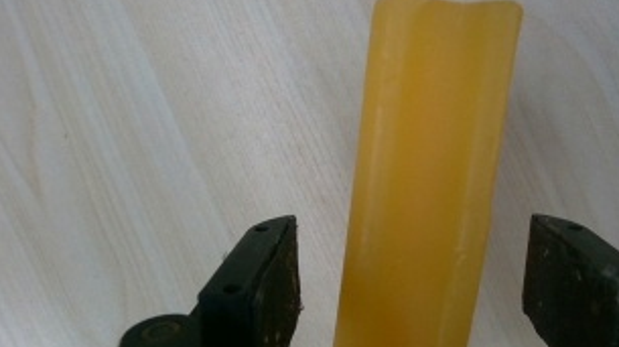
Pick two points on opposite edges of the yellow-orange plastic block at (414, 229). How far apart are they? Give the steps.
Physical span ≈ 3.3 cm
Endpoints: (350, 221), (485, 238)
Span in the image = √((485 − 350)² + (238 − 221)²) = 136 px
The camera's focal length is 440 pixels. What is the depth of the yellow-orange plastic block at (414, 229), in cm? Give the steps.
Distance from the camera = focal length × physical span ÷ span in the image = 440 × 3.3 ÷ 136 = 10.7 cm
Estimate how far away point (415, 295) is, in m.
0.108
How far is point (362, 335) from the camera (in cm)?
11.0
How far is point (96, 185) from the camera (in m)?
0.182
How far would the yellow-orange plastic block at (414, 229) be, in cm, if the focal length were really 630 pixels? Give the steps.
Distance from the camera = focal length × physical span ÷ span in the image = 630 × 3.3 ÷ 136 = 15.3 cm
